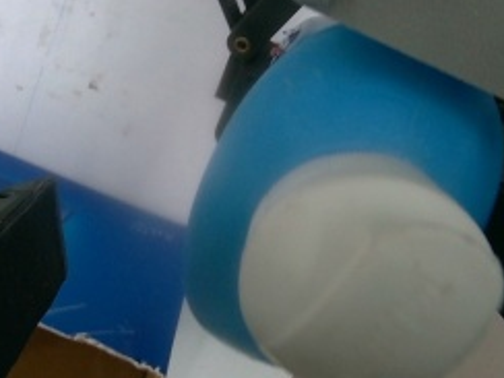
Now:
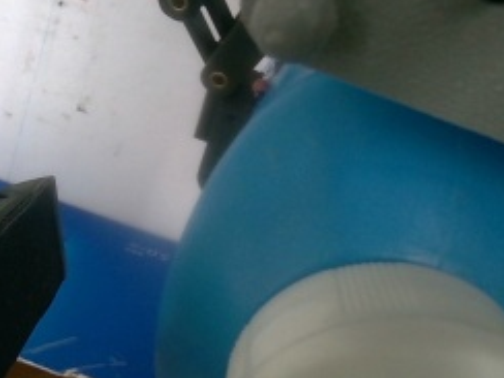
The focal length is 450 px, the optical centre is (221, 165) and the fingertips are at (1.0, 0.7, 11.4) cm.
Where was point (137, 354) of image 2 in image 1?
[143, 323]
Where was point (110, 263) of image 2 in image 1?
[116, 238]
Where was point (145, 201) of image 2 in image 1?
[150, 182]
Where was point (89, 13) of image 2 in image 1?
out of view
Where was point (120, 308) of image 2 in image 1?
[127, 281]
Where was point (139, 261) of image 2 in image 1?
[144, 239]
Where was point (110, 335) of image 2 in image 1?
[118, 305]
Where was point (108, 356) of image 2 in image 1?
[116, 323]
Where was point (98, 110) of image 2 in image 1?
[109, 88]
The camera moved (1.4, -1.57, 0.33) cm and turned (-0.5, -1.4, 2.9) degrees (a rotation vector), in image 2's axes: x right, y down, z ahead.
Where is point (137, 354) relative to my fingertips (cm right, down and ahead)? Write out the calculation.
Match in image 1: (143, 323)
Lens distortion: small
Without the rotation = (143, 323) rotated by (0.5, 1.4, -2.9) degrees = (162, 321)
Shift in y = 321 - 354 = -33 px
Pixels from centre = 321 - 165 = 156 px
Depth = (focal length * move down - pixels from centre * move ahead) / shift = (450 * (-1.57) - 156 * 0.33) / (-33) = (-706.5 - 51.48) / (-33) = -757.98 / (-33) = 23.0 cm
Right of the camera = (x - centre x) * depth / focal length = (137 - 221) * 23.0 / 450 = -4.3 cm
Down from the camera = (y - centre y) * depth / focal length = (354 - 165) * 23.0 / 450 = 9.7 cm
Offset = (right, down, depth) - fingertips = (-4.3, 9.7, 23.0) - (1.0, 0.7, 11.4) = (-5.3, 9.0, 11.6) cm
Is that point where the fingertips would close? no
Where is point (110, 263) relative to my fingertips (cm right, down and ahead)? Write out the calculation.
Match in image 1: (116, 238)
Lens distortion: small
Without the rotation = (116, 238) rotated by (0.5, 1.4, -2.9) degrees = (131, 239)
Shift in y = 239 - 263 = -24 px
Pixels from centre = 239 - 165 = 74 px
Depth = (focal length * move down - pixels from centre * move ahead) / shift = (450 * (-1.57) - 74 * 0.33) / (-24) = (-706.5 - 24.42) / (-24) = -730.92 / (-24) = 30.5 cm
Right of the camera = (x - centre x) * depth / focal length = (110 - 221) * 30.5 / 450 = -7.5 cm
Down from the camera = (y - centre y) * depth / focal length = (263 - 165) * 30.5 / 450 = 6.6 cm
Offset = (right, down, depth) - fingertips = (-7.5, 6.6, 30.5) - (1.0, 0.7, 11.4) = (-8.5, 5.9, 19.1) cm
Is that point where the fingertips would close? no
